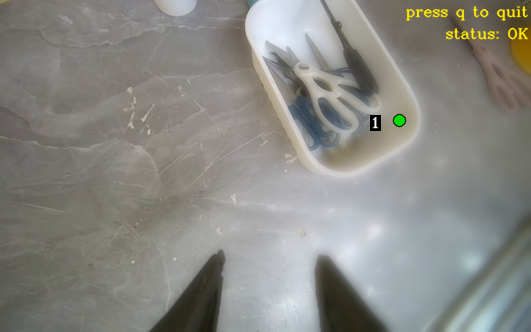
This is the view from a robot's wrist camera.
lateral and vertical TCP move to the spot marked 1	Right: 7 in, up: 1 in
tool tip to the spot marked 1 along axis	7 in
